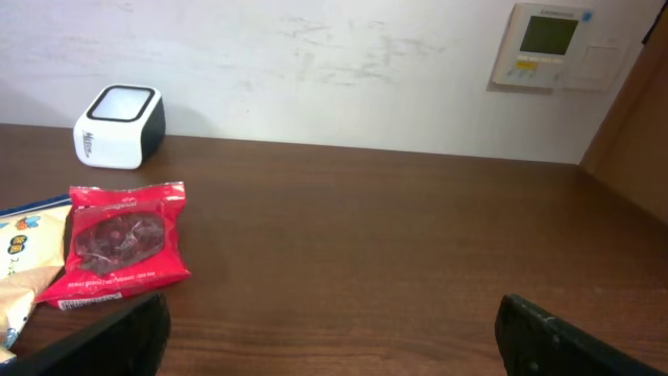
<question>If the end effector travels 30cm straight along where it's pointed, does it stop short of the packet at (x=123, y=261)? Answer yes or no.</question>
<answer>No</answer>
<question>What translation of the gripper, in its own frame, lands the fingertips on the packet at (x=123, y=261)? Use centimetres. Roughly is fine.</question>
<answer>Left: 18cm; down: 11cm; forward: 17cm</answer>
